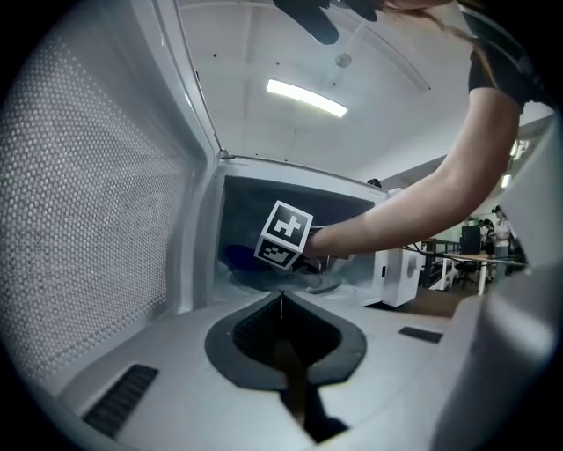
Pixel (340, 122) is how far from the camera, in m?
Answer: 2.589 metres.
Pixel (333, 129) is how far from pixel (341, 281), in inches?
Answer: Close to 150.6 inches.
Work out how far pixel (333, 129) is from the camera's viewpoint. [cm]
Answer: 282.2 centimetres.
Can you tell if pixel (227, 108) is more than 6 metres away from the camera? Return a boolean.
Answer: false
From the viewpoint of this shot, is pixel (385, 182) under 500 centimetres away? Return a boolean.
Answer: true
